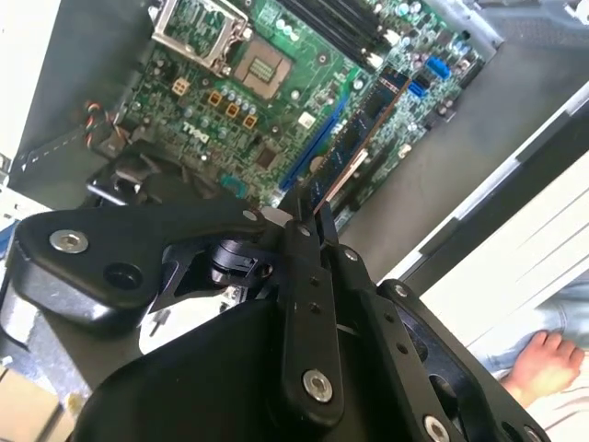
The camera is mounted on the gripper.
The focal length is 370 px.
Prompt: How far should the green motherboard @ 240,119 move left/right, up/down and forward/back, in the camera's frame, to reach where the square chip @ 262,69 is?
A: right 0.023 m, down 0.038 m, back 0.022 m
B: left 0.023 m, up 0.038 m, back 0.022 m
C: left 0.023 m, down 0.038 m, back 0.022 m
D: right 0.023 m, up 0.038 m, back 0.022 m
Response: D: right 0.023 m, up 0.038 m, back 0.022 m

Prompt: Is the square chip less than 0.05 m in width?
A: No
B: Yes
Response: B: Yes

